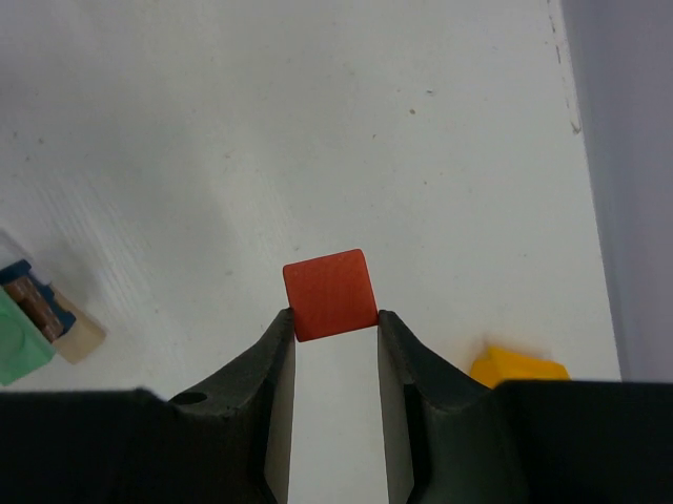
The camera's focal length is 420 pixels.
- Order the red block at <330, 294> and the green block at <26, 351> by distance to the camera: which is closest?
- the red block
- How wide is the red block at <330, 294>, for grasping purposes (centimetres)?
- 2.8 cm
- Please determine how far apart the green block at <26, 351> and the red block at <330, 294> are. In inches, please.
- 8.5 in
